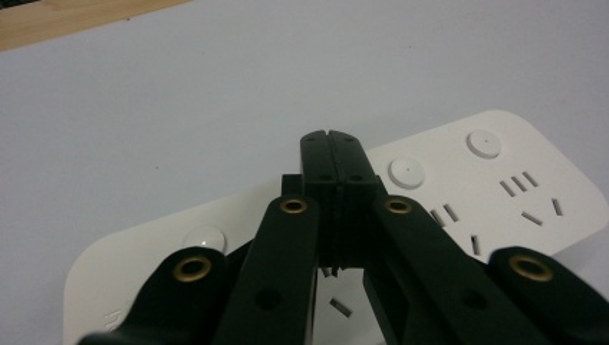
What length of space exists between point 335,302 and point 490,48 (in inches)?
9.18

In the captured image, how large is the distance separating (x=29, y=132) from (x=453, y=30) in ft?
0.97

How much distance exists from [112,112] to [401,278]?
19.0 centimetres

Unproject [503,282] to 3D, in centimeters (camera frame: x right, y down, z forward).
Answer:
(3.7, 2.0, 5.7)

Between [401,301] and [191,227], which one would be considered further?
[191,227]

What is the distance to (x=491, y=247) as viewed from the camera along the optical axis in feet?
0.37

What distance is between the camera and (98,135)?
0.17 meters

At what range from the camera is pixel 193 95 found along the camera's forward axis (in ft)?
0.64

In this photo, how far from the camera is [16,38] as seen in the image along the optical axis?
0.780 feet

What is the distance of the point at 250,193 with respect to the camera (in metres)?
0.12

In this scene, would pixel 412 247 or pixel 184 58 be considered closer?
pixel 412 247

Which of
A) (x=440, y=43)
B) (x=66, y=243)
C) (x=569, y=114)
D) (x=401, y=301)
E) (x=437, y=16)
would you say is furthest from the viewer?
(x=437, y=16)

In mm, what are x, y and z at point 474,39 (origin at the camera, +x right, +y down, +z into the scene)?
(134, -103, 241)

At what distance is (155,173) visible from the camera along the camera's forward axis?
0.16 meters

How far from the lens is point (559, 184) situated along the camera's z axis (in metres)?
0.13

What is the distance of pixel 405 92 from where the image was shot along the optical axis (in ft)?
0.67

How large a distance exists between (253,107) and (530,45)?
0.730 feet

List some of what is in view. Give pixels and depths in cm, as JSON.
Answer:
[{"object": "strip", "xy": [466, 178], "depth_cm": 12.9}]
